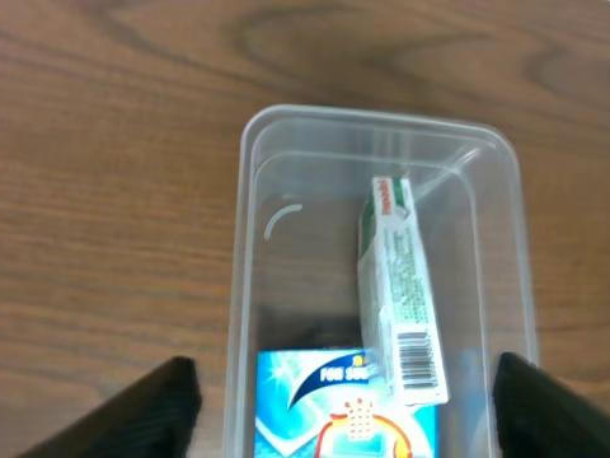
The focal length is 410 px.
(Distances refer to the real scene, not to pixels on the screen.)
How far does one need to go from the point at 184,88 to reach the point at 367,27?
0.475ft

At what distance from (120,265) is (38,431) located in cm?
9.6

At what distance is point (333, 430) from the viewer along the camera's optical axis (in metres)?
0.215

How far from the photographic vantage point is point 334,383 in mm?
221

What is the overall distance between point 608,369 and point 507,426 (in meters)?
0.271

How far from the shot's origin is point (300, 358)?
0.222 m

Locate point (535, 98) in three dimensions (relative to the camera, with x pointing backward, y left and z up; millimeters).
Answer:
(-321, -188, 106)

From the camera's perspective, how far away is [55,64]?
0.898 feet

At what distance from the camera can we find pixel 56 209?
0.256 meters

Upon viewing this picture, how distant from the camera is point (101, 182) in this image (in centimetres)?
26.2

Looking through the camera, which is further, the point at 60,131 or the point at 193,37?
the point at 193,37

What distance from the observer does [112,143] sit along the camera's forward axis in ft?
0.879

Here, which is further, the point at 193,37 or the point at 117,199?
the point at 193,37

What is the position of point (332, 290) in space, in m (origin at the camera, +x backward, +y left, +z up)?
(-0.266, -0.018, -0.040)

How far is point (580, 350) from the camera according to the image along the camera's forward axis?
28.0 cm

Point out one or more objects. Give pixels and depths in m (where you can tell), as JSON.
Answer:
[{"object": "tub", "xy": [254, 191]}, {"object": "blue pack", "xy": [308, 401], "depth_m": 0.217}, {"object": "small white-and-green box", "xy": [399, 286], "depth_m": 0.200}]

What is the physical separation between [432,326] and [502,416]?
112mm

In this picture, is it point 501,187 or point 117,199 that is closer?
point 501,187
